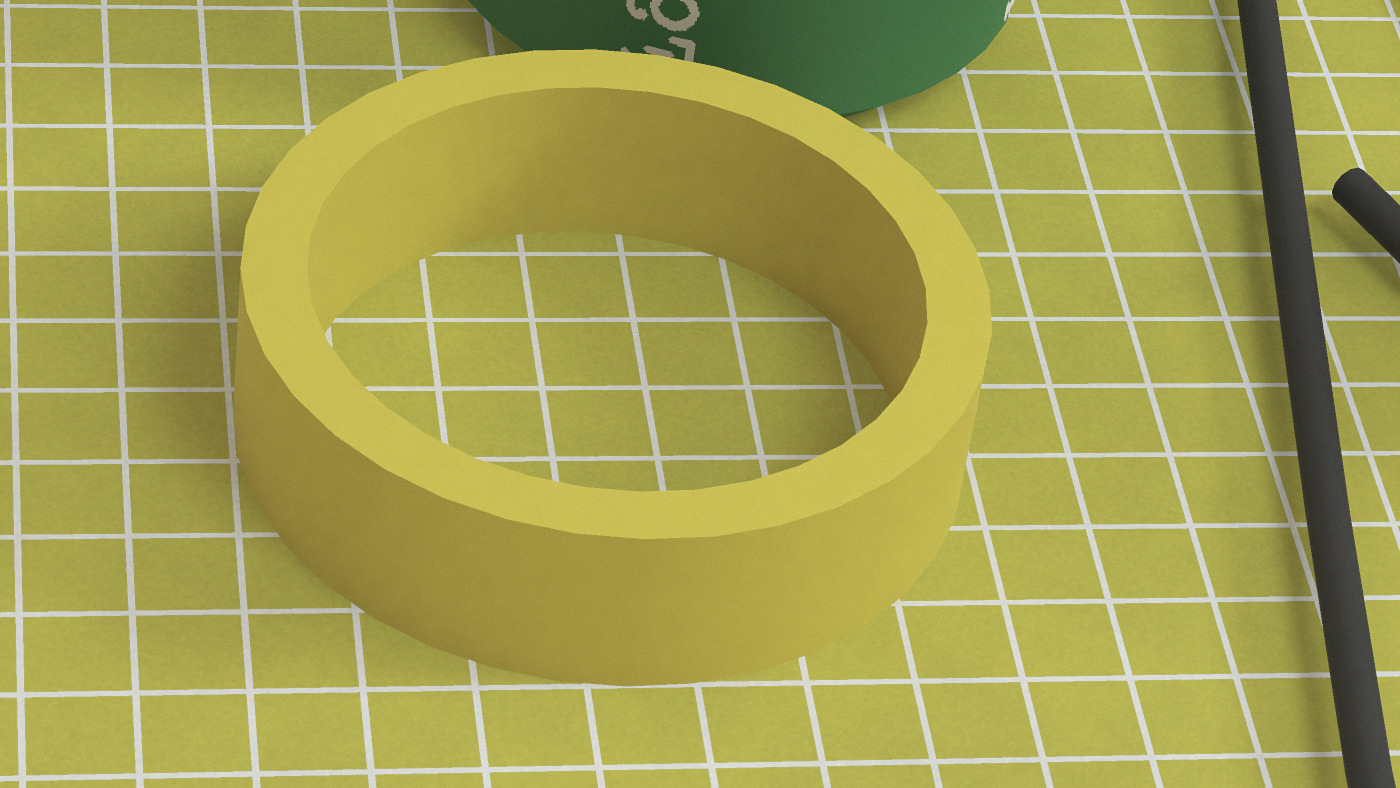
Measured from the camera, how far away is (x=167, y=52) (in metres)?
0.61

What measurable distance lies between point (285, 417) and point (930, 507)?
7.8 cm

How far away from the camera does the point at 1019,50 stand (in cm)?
63.1

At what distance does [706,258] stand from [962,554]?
0.06 meters

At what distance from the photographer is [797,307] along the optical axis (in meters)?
0.58

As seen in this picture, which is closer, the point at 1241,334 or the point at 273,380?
the point at 273,380

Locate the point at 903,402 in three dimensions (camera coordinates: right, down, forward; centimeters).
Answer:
(2.4, 0.1, 53.6)

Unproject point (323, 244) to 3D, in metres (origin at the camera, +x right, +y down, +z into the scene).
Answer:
(-0.047, -0.019, 0.558)

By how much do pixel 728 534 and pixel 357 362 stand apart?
0.07m

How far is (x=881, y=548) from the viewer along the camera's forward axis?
20.98 inches

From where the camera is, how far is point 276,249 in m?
0.54

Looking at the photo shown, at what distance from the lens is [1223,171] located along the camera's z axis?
0.62m

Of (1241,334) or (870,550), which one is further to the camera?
(1241,334)

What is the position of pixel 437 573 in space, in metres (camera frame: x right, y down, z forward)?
(-0.031, 0.021, 0.522)

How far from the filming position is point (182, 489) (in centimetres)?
54.6

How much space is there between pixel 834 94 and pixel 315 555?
0.11 m

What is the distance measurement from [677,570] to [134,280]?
97mm

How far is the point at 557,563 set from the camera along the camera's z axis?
0.52 metres

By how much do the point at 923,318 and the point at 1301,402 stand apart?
53mm

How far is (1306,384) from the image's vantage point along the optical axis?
0.57 metres
